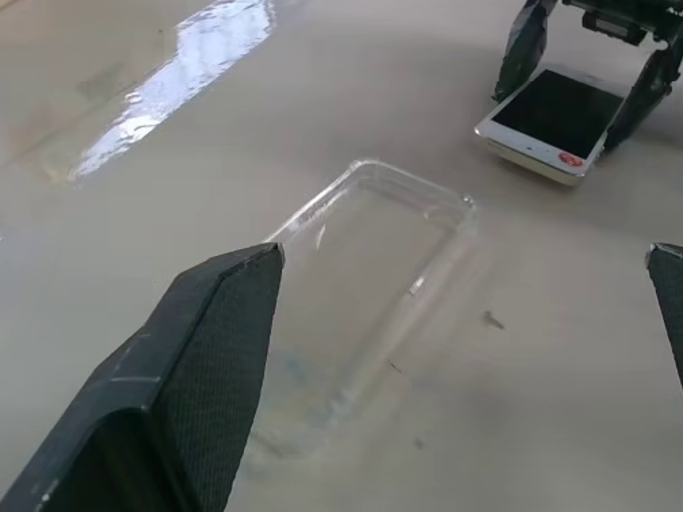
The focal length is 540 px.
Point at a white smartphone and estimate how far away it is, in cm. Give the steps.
Pixel: (549, 128)
Endpoints: (503, 102), (601, 144)
Span in the image = √((601 - 503)² + (144 - 102)²) = 107 px
Physical span ≈ 5.4 cm
Depth = focal length × physical span / span in the image = 540 × 5.4 / 107 = 27.3 cm
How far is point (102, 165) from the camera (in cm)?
22.7
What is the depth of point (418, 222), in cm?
21.9
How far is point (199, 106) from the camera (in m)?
0.267
